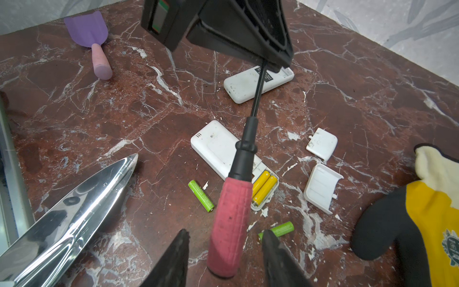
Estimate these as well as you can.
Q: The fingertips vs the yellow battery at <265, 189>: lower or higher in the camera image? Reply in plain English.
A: In the camera image, the fingertips appear lower than the yellow battery at <265, 189>.
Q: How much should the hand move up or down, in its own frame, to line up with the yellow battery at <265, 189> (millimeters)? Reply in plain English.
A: In gripper coordinates, the vertical correction needed to align with the yellow battery at <265, 189> is 54 millimeters down.
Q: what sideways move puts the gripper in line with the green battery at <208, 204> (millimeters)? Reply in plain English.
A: Taken left-right from the claw, the green battery at <208, 204> is located 17 millimeters left.
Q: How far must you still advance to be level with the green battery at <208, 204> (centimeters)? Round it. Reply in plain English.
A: To be level with the green battery at <208, 204>, the gripper must still advance 9 centimeters.
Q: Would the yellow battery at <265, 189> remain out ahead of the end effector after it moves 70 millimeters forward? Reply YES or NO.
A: YES
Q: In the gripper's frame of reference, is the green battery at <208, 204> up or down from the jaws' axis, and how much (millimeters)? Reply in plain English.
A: For the arm to point straight at the green battery at <208, 204>, its up/down shift in the gripper's frame is 64 millimeters down.
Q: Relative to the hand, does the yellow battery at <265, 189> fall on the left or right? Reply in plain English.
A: Horizontally, the yellow battery at <265, 189> is offset from the gripper to the right.
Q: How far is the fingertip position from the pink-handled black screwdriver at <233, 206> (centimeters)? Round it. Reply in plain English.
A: The distance from the fingertips to the pink-handled black screwdriver at <233, 206> is 2 centimeters.
